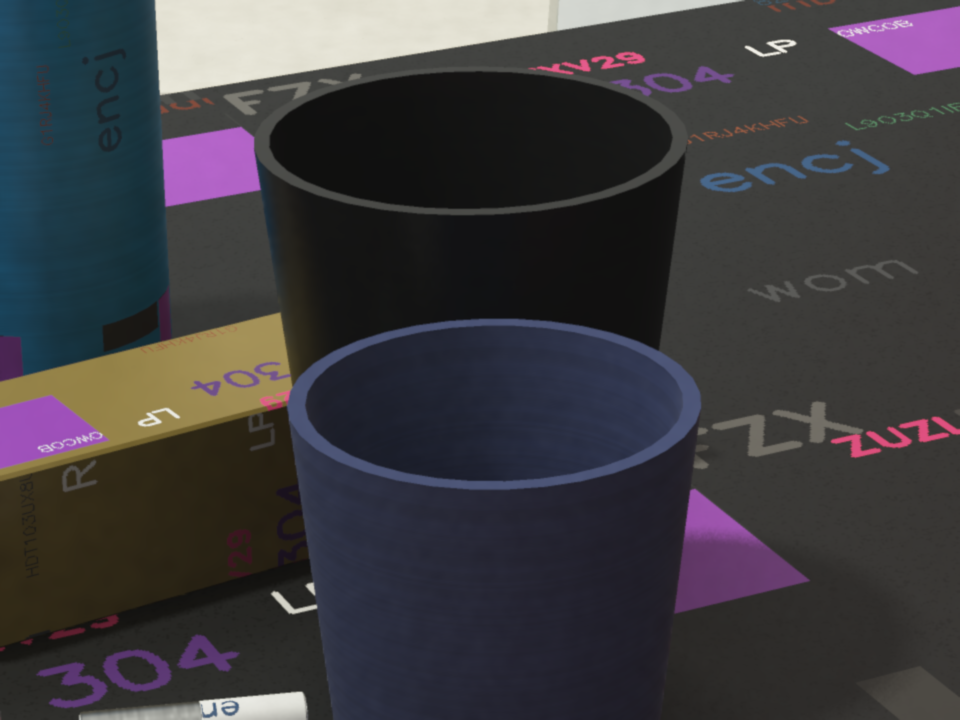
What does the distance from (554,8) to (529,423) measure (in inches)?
81.86

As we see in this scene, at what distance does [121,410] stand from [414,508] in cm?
19.0

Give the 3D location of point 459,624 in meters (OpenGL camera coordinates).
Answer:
(-0.003, -0.043, -0.553)

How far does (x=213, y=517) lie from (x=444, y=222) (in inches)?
4.91

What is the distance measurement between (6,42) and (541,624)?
0.272m

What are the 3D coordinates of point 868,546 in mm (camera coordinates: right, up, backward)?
(85, -41, -746)

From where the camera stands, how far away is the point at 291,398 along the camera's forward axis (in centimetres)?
57.3

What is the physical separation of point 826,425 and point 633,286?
16.6 centimetres

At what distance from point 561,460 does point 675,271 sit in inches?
11.55

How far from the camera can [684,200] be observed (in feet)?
3.087

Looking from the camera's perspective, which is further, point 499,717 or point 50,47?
point 50,47

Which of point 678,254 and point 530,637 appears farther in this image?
point 678,254

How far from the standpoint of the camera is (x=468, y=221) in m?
0.626

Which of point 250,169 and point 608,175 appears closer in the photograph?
point 608,175

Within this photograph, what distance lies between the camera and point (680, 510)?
0.566 metres

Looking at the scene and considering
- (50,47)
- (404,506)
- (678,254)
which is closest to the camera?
(404,506)

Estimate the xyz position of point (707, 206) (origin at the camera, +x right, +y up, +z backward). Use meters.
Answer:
(0.063, 0.042, -0.937)

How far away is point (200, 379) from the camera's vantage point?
2.416 ft

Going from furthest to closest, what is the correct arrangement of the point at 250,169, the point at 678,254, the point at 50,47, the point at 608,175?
the point at 250,169 → the point at 678,254 → the point at 50,47 → the point at 608,175

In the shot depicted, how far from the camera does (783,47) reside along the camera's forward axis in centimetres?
106.2

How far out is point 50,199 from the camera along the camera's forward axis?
0.787 m

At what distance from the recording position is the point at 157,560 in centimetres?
72.0

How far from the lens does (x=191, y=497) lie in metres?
0.720
